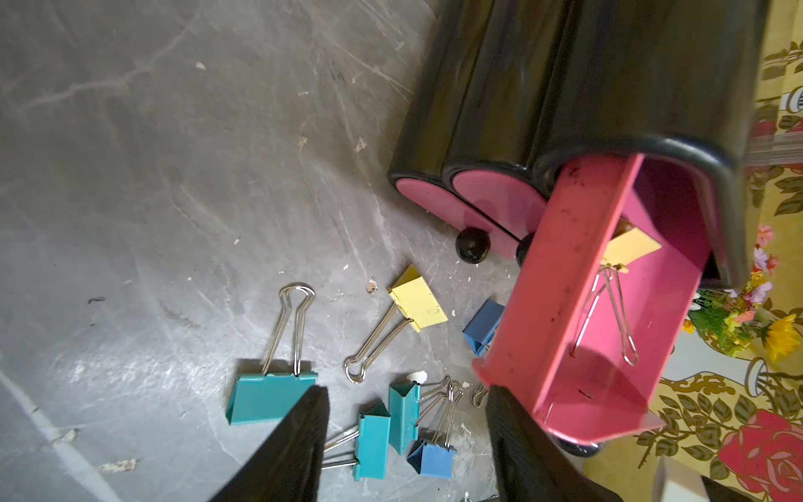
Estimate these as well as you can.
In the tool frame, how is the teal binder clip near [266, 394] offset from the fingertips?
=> Left by 8.7 cm, down by 7.3 cm and forward by 5.6 cm.
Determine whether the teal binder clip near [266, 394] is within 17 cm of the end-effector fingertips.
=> Yes.
